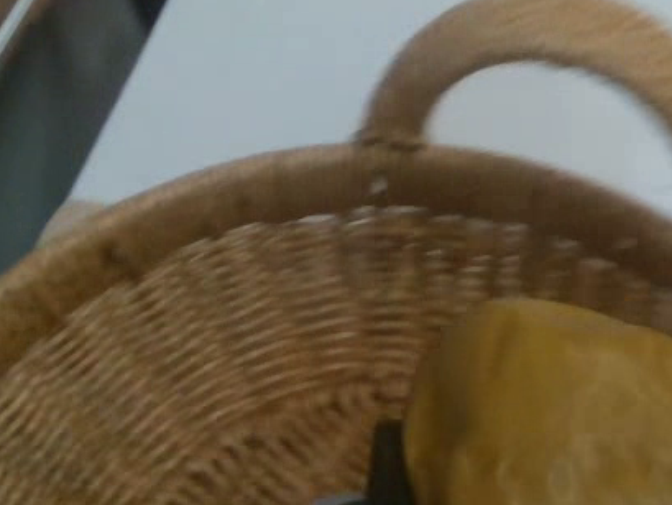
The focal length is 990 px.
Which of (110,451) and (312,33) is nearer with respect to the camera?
(110,451)

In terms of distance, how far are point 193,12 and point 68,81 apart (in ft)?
1.070

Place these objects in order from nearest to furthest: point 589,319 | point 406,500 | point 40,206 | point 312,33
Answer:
point 406,500
point 589,319
point 312,33
point 40,206

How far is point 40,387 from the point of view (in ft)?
0.913

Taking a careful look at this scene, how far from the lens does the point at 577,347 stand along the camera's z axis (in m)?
0.158

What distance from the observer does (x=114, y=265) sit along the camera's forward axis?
279 millimetres

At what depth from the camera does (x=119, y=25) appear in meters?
0.805

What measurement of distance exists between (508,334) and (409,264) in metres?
0.138

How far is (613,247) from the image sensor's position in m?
0.270

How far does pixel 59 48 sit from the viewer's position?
728 mm

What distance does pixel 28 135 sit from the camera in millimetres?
699

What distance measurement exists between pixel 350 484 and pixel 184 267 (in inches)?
3.18

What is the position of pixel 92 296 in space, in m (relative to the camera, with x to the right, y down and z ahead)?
(-0.068, 0.013, 0.280)

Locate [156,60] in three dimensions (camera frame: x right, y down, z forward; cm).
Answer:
(-7.6, -8.1, 42.9)

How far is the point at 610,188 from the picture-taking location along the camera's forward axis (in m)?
0.262

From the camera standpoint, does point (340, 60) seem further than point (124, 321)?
Yes

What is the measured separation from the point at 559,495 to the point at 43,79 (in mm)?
638

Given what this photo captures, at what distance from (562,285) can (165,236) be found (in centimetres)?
11.4

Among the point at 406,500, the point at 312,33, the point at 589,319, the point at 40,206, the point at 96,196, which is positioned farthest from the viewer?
the point at 40,206

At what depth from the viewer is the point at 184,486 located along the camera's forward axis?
11.69 inches

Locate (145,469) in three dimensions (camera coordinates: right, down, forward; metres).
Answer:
(-0.057, 0.065, 0.296)

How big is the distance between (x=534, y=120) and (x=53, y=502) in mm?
227

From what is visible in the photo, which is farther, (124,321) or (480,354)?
(124,321)
